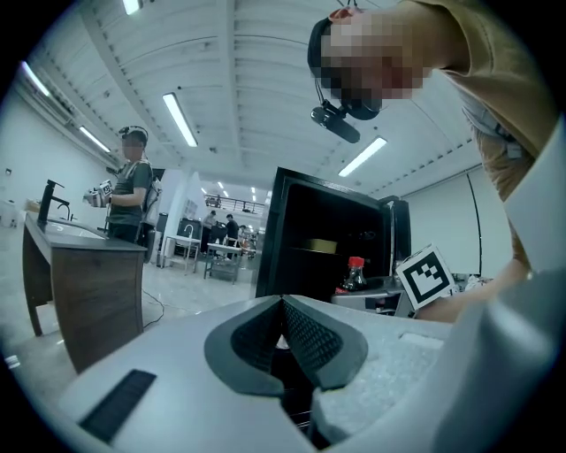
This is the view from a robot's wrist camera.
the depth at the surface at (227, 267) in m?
~3.16 meters
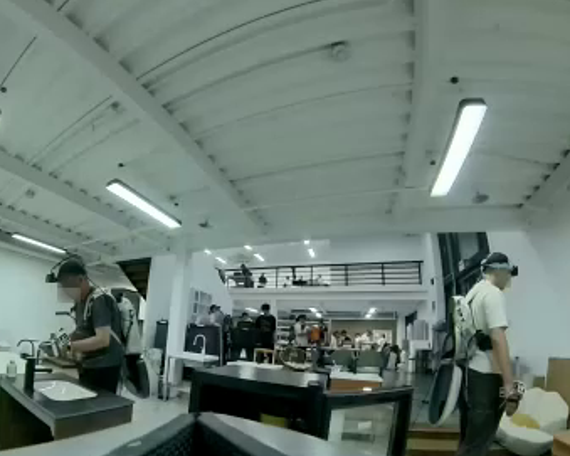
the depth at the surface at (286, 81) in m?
~1.89 meters
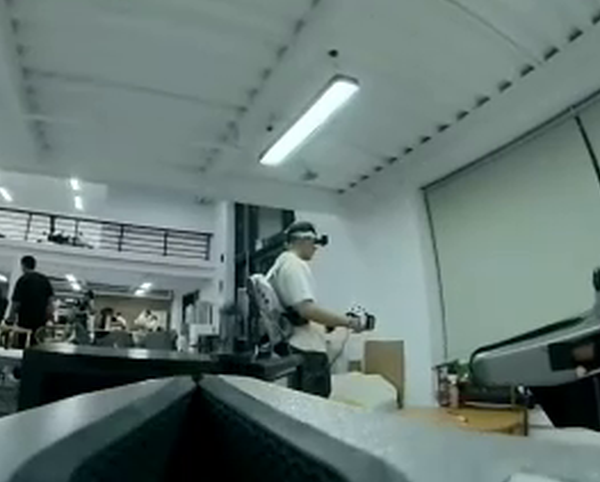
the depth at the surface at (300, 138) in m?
~2.71 meters
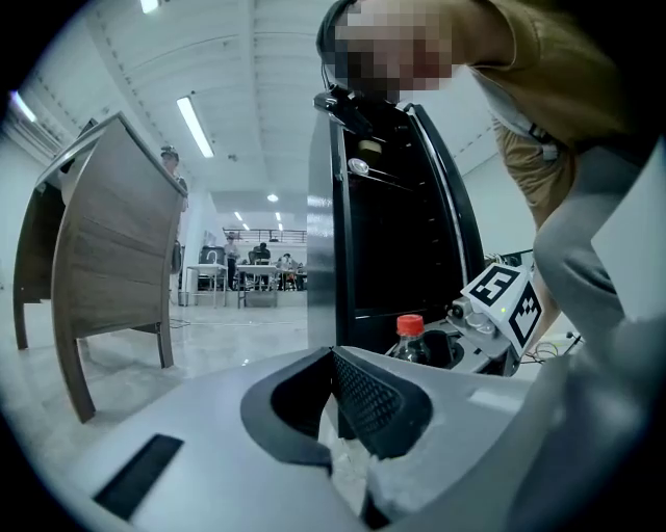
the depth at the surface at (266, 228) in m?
~3.71 meters
